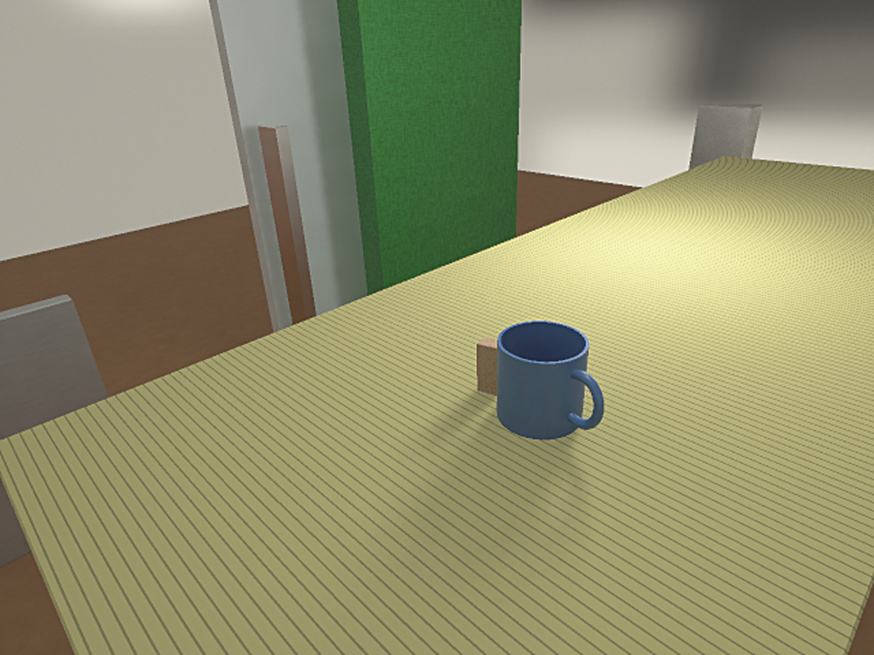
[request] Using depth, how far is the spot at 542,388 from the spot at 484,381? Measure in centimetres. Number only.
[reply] 10.9
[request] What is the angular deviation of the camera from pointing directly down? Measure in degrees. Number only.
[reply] 63
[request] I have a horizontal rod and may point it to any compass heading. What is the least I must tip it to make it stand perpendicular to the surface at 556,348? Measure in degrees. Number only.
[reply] 0
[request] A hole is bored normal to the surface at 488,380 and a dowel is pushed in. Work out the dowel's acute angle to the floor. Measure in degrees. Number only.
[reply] 0
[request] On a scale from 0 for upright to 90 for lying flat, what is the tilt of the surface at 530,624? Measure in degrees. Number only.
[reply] 90
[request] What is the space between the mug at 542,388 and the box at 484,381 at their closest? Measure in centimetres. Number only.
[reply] 0.9
